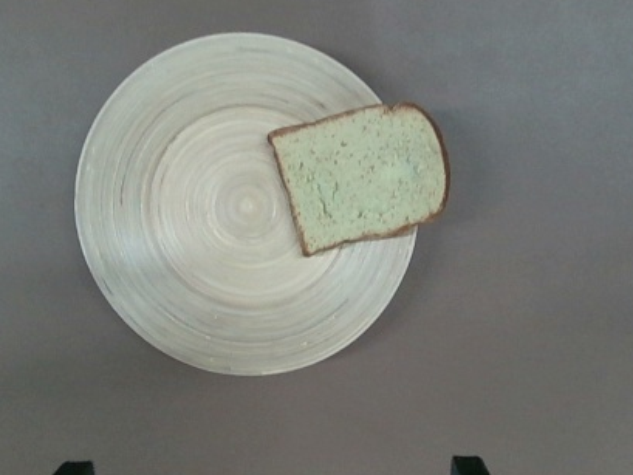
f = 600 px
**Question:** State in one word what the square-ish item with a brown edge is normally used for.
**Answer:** Eating

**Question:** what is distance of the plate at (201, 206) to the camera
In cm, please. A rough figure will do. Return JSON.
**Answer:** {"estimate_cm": 55}

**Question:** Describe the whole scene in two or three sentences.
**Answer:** A slice of bread with a brown crust rests on the right side of a round, pale plate, partly hanging over its rim. The plate has a pattern of concentric rings and sits on a plain grey-brown surface. Two dark tips, likely the gripper's fingers, show at the bottom edge of the photo.

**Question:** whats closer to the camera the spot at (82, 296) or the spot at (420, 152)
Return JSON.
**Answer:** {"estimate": "spot at (420, 152)"}

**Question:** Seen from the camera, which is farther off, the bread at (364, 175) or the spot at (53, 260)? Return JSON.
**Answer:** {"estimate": "spot at (53, 260)"}

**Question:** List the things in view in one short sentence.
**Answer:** There is a slice of bread, a round pale plate, a grey-brown surface and two dark gripper tips.

